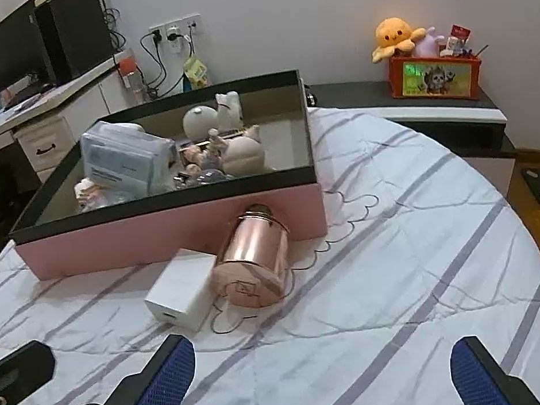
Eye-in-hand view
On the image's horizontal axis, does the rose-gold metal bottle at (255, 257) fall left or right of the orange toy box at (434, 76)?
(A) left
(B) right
A

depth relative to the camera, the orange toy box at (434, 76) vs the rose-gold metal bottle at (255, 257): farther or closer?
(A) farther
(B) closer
A

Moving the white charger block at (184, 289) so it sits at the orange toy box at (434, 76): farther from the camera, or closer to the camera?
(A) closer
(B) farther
B

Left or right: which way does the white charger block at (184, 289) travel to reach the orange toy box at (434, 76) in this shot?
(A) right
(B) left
A

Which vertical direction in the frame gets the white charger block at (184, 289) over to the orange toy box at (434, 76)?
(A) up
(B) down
A

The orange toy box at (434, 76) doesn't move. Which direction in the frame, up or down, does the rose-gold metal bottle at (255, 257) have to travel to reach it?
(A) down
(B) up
B

